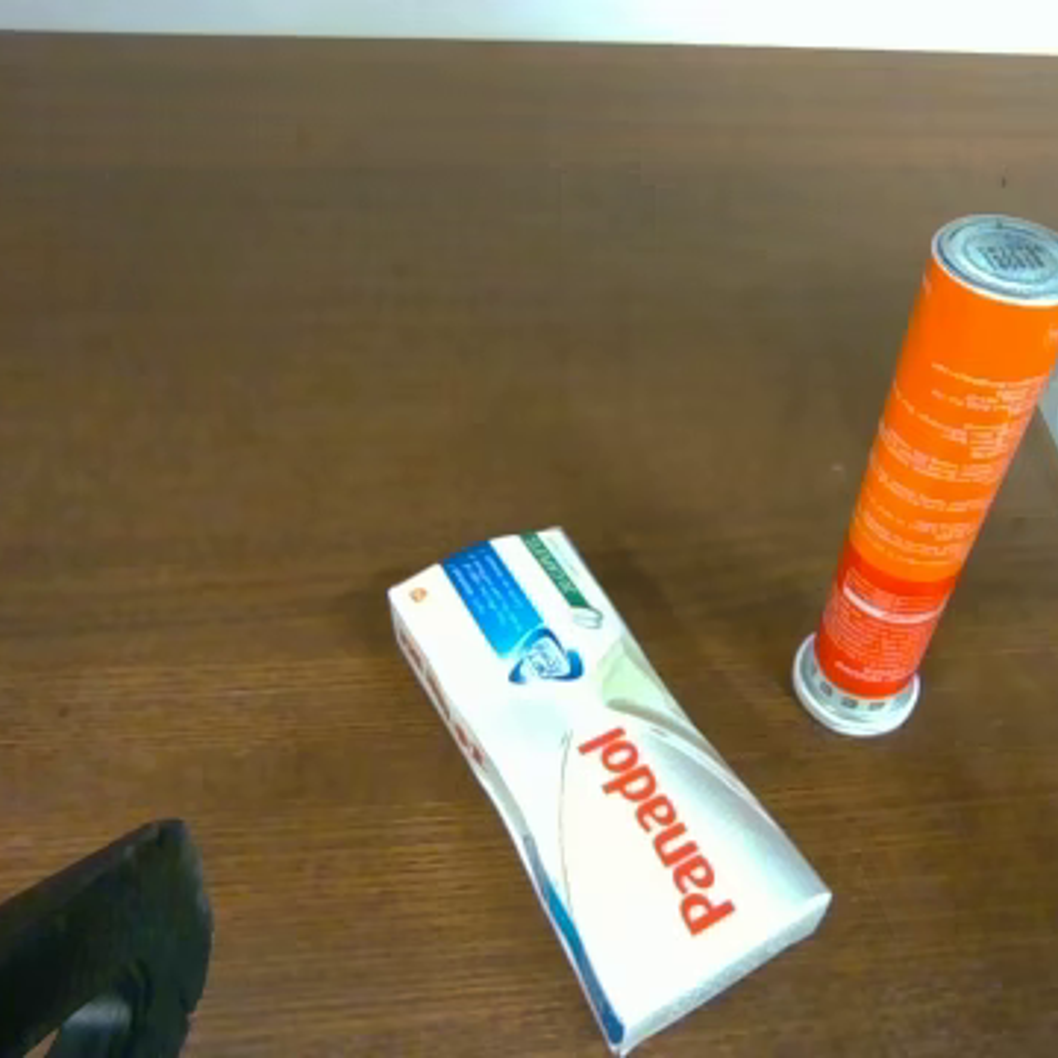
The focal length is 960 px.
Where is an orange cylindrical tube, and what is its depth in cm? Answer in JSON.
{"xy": [1009, 277], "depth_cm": 16.0}
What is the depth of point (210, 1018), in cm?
20.0
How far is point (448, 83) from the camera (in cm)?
51.0
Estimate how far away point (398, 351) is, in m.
0.354
